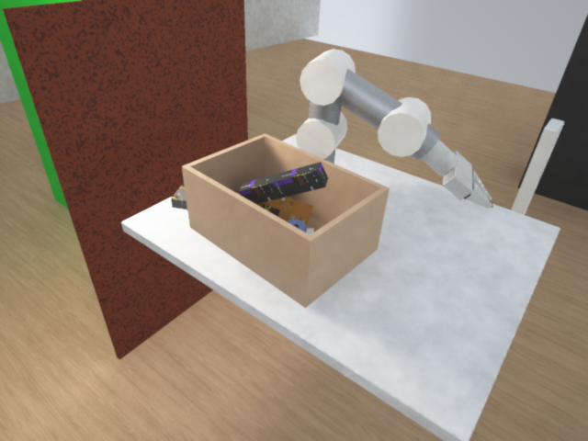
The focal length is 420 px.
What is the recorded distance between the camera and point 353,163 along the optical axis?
135.7cm

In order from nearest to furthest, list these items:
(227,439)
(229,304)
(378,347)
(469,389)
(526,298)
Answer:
(469,389) < (378,347) < (526,298) < (227,439) < (229,304)

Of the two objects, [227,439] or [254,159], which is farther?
[227,439]

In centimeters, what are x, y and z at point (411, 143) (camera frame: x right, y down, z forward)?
(25.3, -16.6, 91.5)

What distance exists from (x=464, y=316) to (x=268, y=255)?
408 mm

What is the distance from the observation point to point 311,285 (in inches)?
32.38

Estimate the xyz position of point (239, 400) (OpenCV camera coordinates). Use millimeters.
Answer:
(-192, 632, 1490)

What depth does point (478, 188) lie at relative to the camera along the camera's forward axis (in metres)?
0.97

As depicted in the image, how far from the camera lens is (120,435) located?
4.513ft

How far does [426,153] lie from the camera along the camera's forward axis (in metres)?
0.95

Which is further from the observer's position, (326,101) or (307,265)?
(326,101)

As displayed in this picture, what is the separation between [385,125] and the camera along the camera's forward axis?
3.004 feet

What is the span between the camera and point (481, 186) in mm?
994

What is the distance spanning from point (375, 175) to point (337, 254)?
0.52 m

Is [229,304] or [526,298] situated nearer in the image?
[526,298]

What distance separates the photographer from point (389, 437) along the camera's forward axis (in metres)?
1.40

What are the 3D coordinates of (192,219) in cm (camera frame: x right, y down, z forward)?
(-24.4, -0.3, 101.7)

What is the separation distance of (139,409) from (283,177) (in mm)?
1044

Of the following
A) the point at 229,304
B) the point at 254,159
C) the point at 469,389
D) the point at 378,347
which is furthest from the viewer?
the point at 229,304

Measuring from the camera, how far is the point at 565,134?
8.123ft

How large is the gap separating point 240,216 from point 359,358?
0.36 meters

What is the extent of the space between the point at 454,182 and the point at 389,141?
16.8cm

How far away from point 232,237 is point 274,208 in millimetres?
132
